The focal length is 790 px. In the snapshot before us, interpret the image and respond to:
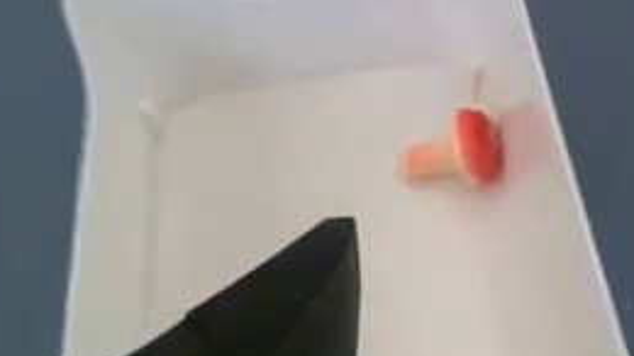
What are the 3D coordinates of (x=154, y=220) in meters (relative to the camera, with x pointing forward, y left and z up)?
(0.294, 0.056, -0.015)

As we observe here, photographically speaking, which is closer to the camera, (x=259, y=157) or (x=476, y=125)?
(x=476, y=125)

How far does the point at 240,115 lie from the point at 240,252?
58 millimetres

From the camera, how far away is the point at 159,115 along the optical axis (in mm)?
308

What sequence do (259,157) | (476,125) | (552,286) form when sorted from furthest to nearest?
(259,157) > (476,125) > (552,286)

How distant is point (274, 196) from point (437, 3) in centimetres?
9.2

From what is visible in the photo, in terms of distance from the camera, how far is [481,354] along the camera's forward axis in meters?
0.25

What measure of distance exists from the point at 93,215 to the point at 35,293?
63mm

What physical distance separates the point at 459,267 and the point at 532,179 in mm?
49

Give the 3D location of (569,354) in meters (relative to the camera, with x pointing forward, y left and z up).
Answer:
(0.224, -0.073, -0.051)

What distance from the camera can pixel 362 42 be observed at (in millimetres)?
302

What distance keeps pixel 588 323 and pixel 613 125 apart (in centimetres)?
12.6

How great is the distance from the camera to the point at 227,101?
0.32m

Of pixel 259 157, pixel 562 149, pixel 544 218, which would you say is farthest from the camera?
pixel 259 157

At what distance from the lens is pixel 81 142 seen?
32.3 centimetres

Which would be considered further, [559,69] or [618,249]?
[559,69]

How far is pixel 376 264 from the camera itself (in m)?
0.28

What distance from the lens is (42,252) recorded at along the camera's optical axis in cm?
30.1

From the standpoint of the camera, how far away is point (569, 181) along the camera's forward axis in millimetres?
194

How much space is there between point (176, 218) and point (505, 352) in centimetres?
12.5

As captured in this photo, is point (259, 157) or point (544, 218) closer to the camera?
point (544, 218)

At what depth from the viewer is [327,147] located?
0.992ft

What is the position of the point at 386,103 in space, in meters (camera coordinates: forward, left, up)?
(0.308, -0.028, 0.029)
